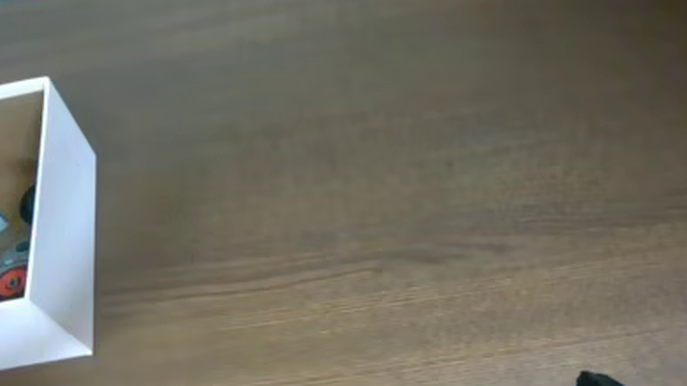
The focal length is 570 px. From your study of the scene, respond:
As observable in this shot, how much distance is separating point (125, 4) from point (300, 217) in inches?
13.45

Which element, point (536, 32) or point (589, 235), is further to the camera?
point (536, 32)

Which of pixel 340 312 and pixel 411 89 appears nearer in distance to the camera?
pixel 340 312

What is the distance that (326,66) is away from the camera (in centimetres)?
54.8

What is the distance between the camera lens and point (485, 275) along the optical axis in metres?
0.43

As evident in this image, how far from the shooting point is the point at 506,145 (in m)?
0.50

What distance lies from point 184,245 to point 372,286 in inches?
5.96

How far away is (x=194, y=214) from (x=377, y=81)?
0.21 metres

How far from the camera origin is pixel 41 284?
32.8cm

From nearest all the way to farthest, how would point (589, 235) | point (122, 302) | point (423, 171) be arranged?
point (122, 302) < point (589, 235) < point (423, 171)

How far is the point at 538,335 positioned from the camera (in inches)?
16.06

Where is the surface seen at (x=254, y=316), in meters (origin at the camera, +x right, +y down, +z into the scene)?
(-0.066, 0.090, 0.414)

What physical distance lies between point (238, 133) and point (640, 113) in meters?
0.34

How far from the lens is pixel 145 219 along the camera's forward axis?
458 mm

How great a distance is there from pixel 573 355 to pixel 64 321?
0.34 m

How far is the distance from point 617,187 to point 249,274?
292 mm

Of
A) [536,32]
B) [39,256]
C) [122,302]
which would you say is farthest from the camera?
[536,32]

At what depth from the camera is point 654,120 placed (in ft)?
1.67

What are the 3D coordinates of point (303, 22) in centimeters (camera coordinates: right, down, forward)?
(-4.2, -17.4, 58.3)

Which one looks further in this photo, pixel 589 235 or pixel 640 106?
pixel 640 106

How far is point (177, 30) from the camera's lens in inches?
22.90

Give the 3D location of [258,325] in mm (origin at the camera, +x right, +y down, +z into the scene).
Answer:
(-63, 96, 410)

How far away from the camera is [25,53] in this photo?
1.871ft
